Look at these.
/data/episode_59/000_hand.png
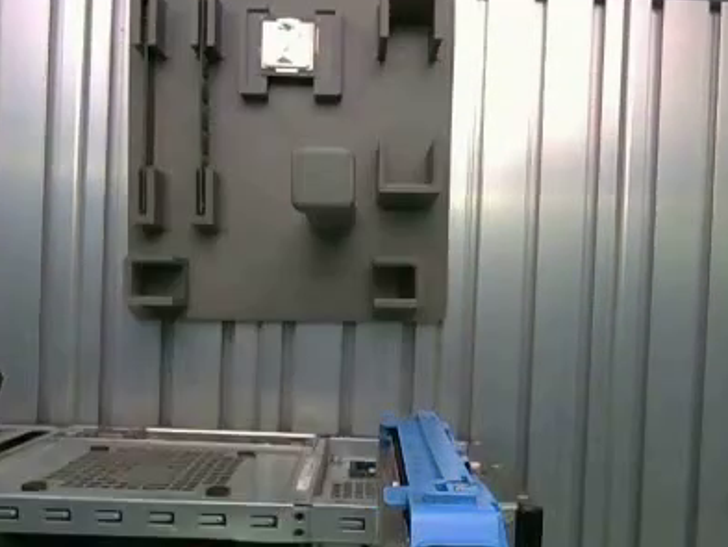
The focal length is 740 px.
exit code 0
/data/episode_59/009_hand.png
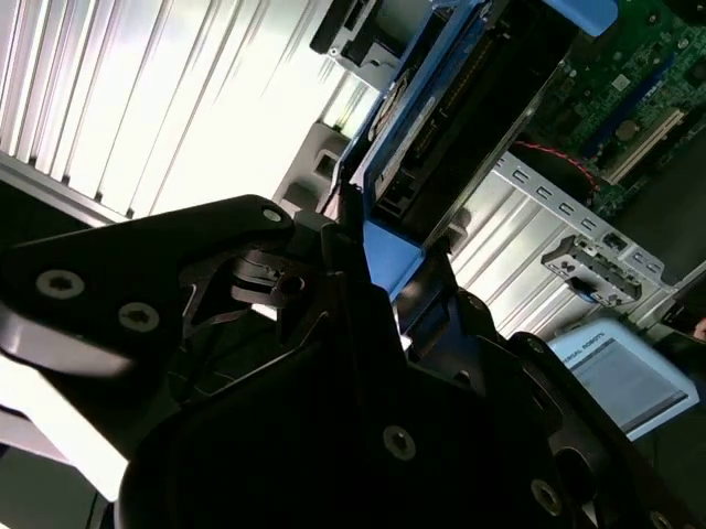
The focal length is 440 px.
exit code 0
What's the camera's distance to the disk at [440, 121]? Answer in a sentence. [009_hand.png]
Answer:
The disk at [440, 121] lies at roughly 13.0 cm from the camera.
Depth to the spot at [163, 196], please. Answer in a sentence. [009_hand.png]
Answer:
The spot at [163, 196] lies at roughly 51.1 cm from the camera.
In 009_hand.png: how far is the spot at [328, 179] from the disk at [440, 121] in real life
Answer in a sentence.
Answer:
The direct distance between the disk at [440, 121] and the spot at [328, 179] works out to 32.1 cm.
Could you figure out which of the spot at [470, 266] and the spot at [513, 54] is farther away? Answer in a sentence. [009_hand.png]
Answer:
Checking the spot at [470, 266] against the spot at [513, 54], the farther from the camera turns out to be the spot at [470, 266].
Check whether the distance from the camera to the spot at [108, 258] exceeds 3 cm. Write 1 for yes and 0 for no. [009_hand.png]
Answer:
1
